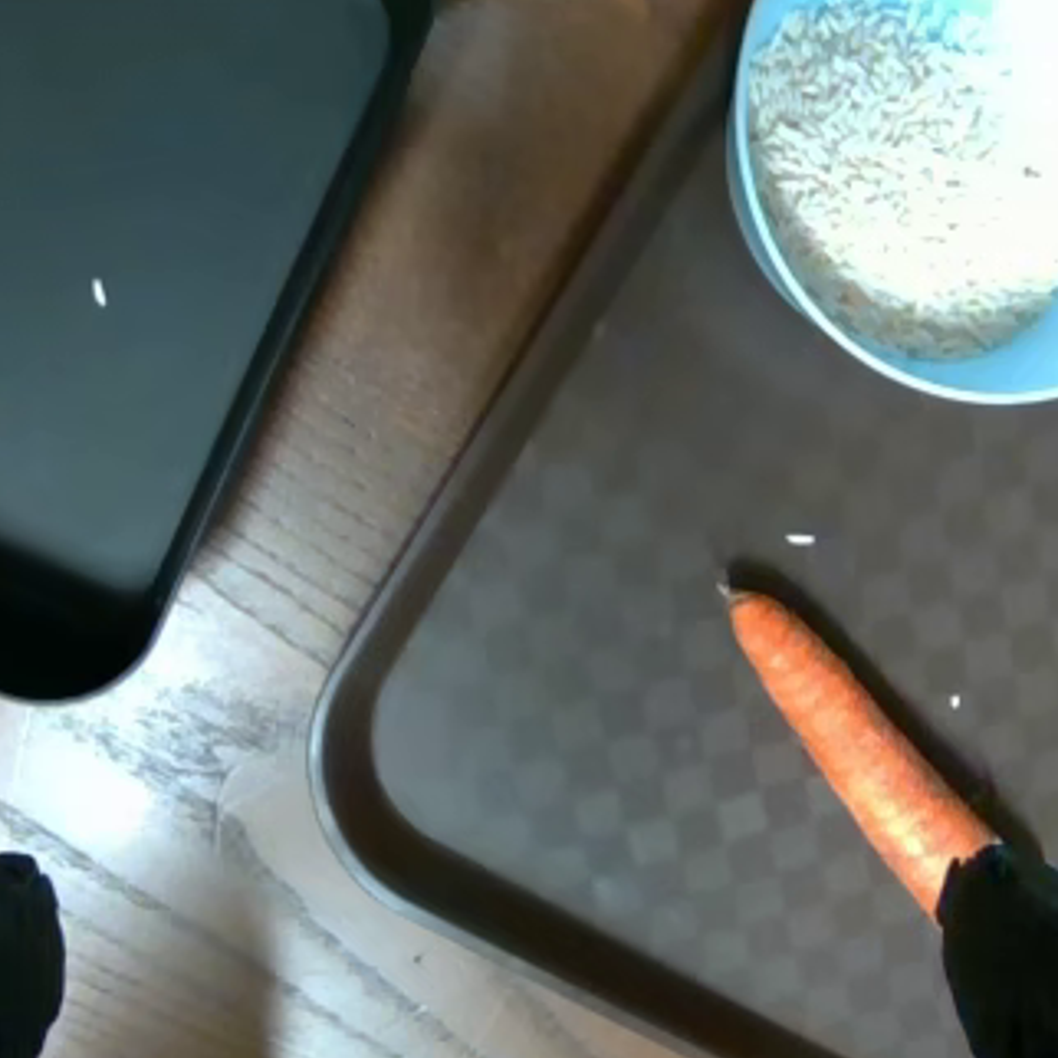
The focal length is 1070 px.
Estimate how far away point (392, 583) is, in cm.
26.5
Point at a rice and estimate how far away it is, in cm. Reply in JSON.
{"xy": [928, 231], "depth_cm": 24.8}
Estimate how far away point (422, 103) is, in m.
0.253
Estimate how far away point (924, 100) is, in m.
0.249
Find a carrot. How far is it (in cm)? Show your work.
Position in the image: (921, 826)
Edges: (816, 765), (881, 710)
Apparent size = sqrt((881 - 816)^2 + (765 - 710)^2) = 85 px
Actual size: about 2.1 cm
Distance = focal length * actual size / apparent size = 1070 * 2.1 / 85 = 26.4 cm
